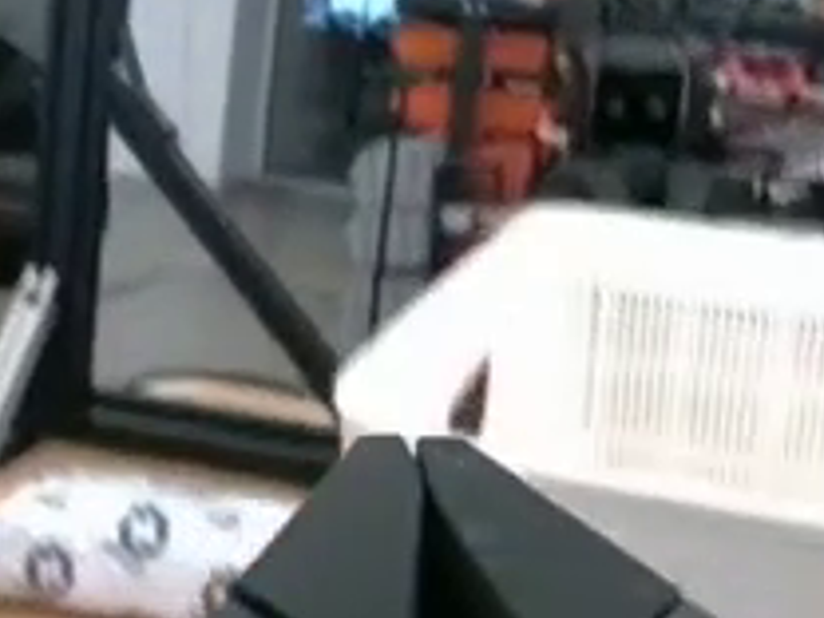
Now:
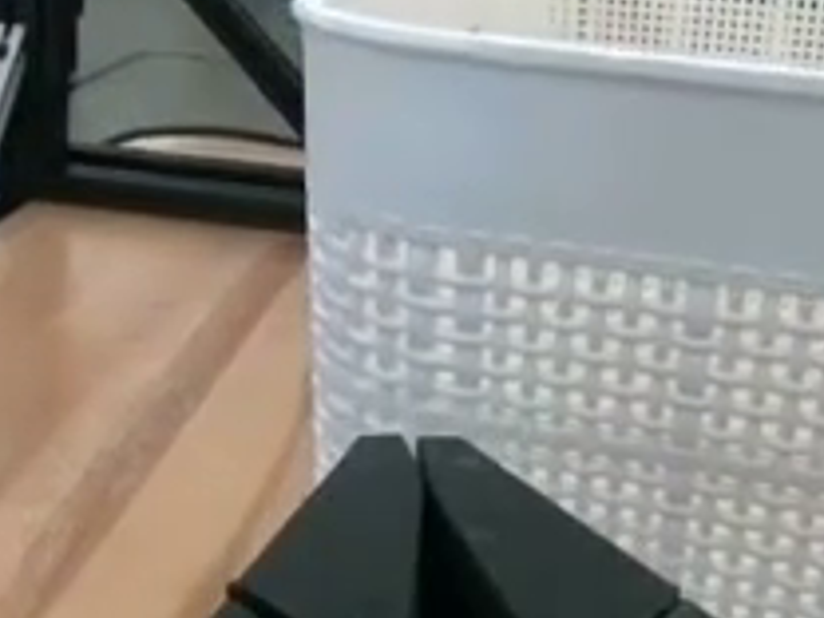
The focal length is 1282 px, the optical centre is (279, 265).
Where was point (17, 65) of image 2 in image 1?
[47, 315]
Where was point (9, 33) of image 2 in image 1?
[41, 278]
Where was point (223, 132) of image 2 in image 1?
[233, 376]
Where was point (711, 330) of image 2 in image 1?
out of view
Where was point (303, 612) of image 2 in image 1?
on the gripper
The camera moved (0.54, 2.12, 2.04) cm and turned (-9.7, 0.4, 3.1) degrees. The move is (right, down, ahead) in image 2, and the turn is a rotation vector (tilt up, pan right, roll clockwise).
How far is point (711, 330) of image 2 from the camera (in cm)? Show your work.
Match in image 1: out of view, so can't triangulate
Depth by eye ≈ 14.7 cm
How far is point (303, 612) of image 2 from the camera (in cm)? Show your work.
Match in image 1: it moves with the camera, so can't triangulate
Depth by eye ≈ 7.1 cm
